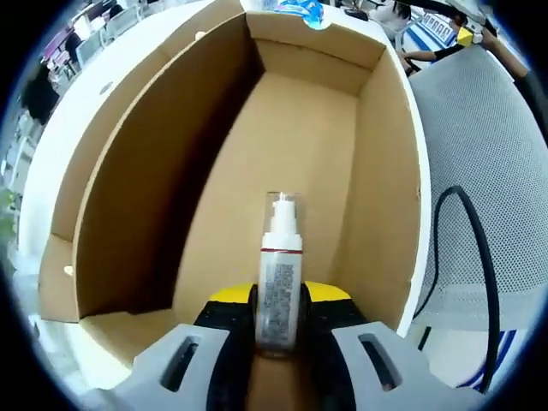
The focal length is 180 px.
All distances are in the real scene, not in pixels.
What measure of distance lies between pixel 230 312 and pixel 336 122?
193mm

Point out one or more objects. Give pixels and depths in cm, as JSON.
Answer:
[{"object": "shoe box", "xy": [128, 171], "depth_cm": 7.5}]

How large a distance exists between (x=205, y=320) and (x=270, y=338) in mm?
45

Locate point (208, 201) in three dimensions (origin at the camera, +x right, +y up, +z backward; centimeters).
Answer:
(-6.1, 0.2, -14.3)

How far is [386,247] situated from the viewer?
0.080 m

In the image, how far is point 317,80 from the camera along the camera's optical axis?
0.183 meters

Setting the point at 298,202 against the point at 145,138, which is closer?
the point at 145,138

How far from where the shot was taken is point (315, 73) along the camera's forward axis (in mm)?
172

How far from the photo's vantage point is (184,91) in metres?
0.098

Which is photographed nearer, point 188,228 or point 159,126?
point 159,126

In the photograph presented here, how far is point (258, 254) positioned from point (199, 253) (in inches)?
1.91

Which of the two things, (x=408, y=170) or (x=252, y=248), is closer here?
(x=408, y=170)

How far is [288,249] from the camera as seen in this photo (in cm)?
11.3

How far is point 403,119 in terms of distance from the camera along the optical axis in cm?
8.5

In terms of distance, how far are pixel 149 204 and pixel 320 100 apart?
0.197 metres

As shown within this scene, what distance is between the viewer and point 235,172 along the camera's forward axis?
15.1 centimetres

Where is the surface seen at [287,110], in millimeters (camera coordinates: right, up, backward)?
(6, 97, -172)

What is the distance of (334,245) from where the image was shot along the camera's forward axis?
0.477 ft
